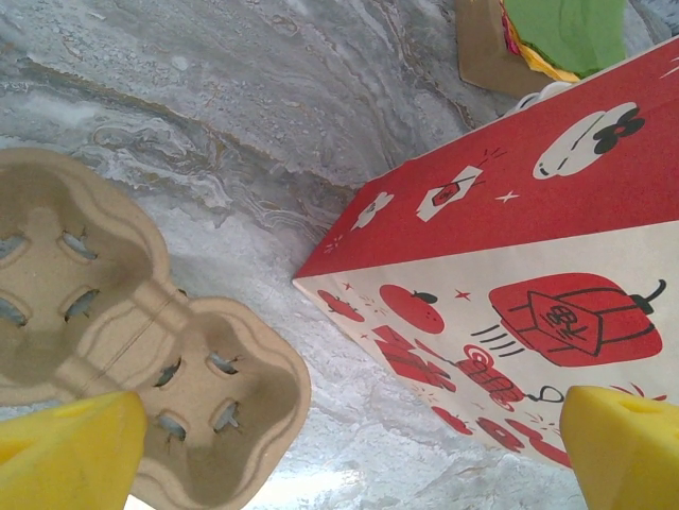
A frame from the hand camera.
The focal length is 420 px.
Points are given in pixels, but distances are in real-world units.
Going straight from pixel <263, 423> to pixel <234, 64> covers 25.0 cm.
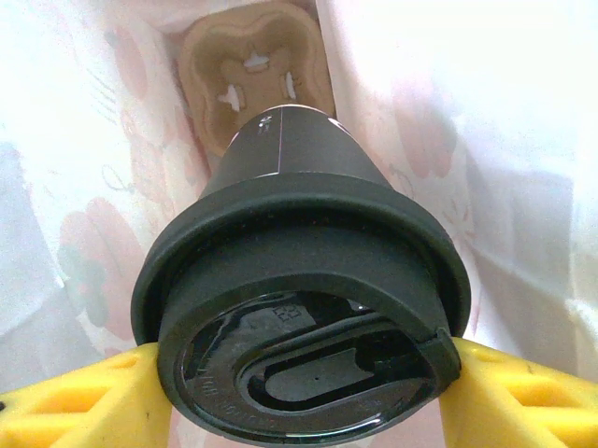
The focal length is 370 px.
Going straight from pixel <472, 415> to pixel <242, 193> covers 6.6 cm.
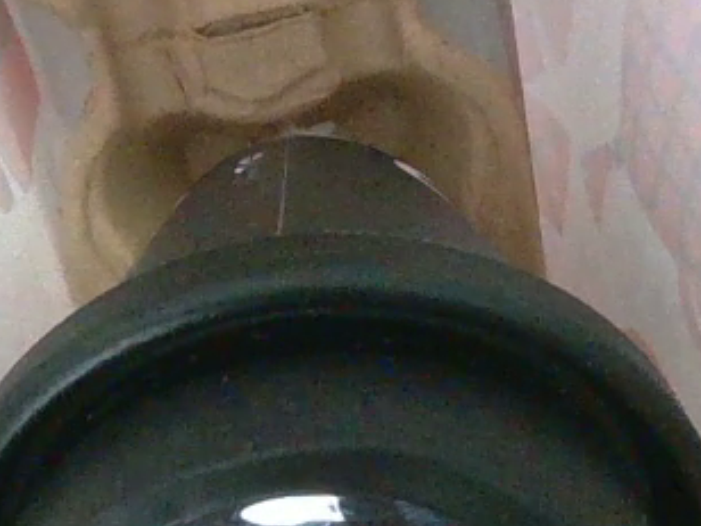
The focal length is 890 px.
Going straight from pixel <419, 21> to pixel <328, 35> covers 1.9 cm.
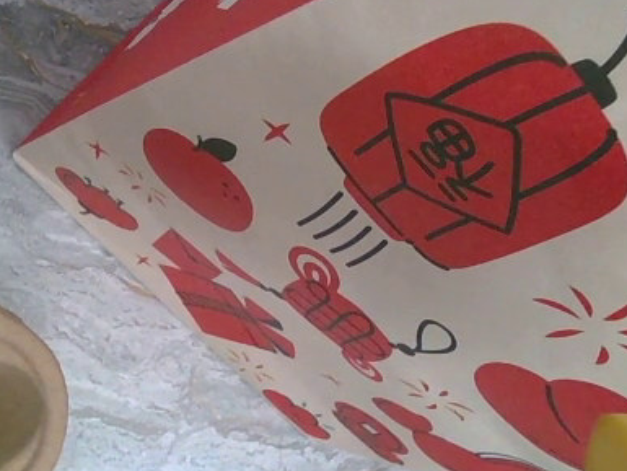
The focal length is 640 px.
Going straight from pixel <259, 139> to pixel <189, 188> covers 4.7 cm.
